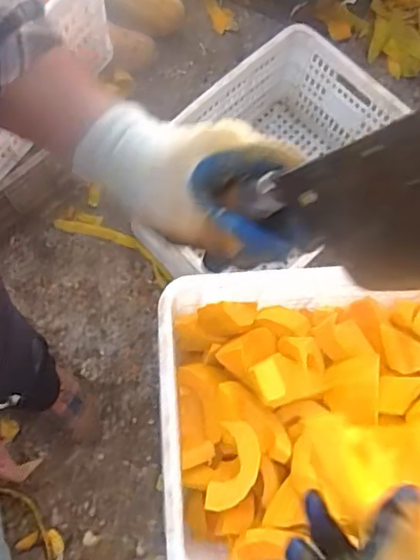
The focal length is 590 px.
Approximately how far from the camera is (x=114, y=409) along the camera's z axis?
1.275 meters

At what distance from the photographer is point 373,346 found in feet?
2.898

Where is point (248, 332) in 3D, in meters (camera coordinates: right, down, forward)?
(0.052, 0.069, 0.875)

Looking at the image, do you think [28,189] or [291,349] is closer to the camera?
[291,349]

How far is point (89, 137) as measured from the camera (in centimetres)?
35.3

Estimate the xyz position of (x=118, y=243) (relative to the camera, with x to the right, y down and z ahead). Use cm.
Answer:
(-21.8, -9.1, 136.0)

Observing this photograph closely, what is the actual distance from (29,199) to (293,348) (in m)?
0.681

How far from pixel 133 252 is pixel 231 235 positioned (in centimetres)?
105.4

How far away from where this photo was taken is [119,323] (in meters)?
1.325

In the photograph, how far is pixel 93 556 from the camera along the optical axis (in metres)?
1.225

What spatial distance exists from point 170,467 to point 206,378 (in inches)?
6.69

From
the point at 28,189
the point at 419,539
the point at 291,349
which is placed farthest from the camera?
the point at 28,189

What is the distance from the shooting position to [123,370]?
1303 millimetres

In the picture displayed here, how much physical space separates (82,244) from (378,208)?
1.145 m

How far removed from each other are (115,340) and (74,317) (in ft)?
0.345

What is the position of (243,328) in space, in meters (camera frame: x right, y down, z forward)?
(0.046, 0.063, 0.873)

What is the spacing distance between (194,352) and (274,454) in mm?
196

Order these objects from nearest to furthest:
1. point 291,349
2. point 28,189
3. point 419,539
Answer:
point 419,539
point 291,349
point 28,189

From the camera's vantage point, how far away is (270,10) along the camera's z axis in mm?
1536

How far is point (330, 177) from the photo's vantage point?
0.272 m

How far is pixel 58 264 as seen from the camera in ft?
4.374
